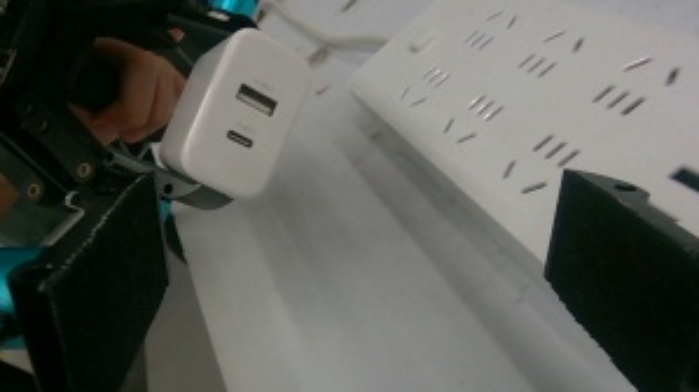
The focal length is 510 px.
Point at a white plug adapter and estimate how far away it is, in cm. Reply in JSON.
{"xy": [239, 101], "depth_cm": 15.0}
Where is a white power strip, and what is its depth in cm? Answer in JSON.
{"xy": [529, 87], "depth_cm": 19.2}
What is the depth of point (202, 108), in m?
0.147
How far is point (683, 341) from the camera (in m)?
0.071
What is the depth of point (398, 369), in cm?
19.0
